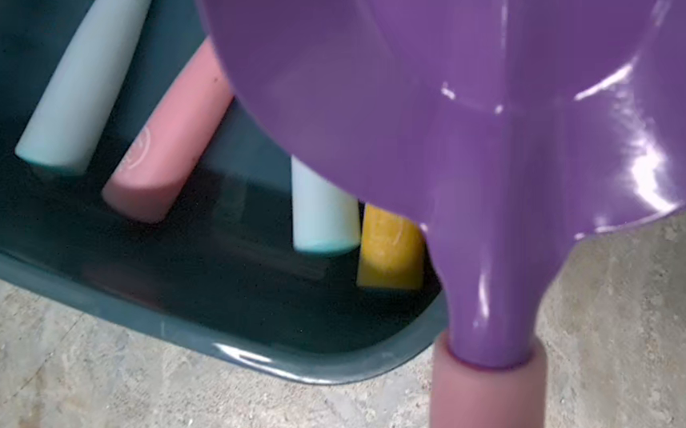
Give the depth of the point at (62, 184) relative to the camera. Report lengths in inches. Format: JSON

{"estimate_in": 10.5}

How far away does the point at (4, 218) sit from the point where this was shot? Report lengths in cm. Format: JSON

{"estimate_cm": 22.4}

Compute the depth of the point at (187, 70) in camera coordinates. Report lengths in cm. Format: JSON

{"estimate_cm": 24.2}

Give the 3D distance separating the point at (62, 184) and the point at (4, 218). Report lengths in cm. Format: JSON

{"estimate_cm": 4.4}

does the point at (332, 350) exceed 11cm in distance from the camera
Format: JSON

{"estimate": true}

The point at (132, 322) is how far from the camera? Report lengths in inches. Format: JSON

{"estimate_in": 7.2}

